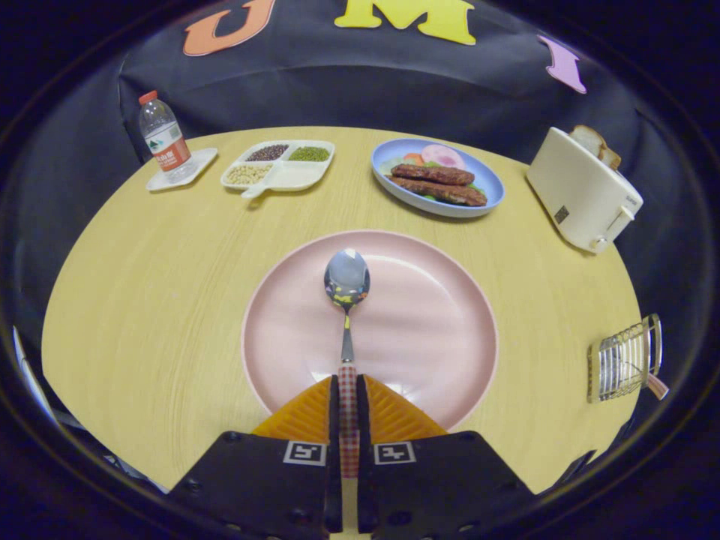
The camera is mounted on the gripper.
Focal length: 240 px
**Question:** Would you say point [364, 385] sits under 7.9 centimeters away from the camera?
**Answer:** no

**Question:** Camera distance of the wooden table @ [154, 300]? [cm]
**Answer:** 19.8

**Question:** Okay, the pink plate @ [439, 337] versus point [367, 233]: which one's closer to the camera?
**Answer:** pink plate @ [439, 337]

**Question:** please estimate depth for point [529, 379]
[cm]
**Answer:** 17.5

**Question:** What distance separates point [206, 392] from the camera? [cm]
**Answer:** 15.1

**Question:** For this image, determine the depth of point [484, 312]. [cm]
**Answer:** 19.4

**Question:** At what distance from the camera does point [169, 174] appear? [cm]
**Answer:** 28.9

